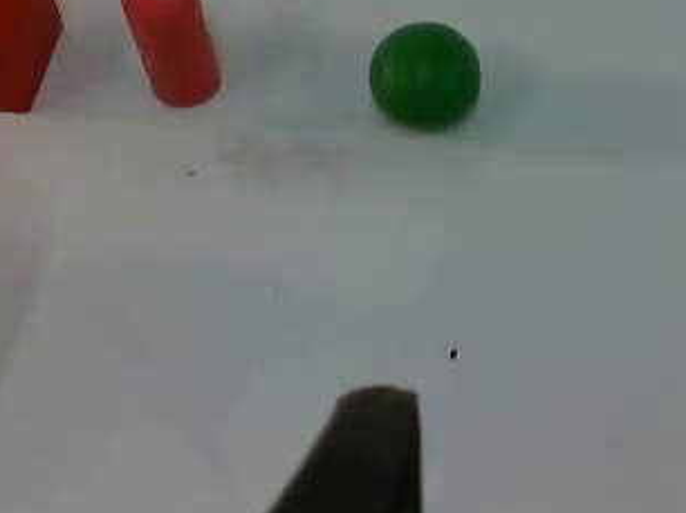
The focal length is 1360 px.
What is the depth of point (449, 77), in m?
0.531
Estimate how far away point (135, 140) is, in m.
0.555
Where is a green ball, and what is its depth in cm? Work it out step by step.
Position in the image: (427, 61)
Endpoints: (371, 76), (480, 76)
Span in the image = 480 - 371 = 109 px
True span ≈ 4.3 cm
Depth = focal length * true span / span in the image = 1360 * 4.3 / 109 = 53.7 cm
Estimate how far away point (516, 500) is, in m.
0.464
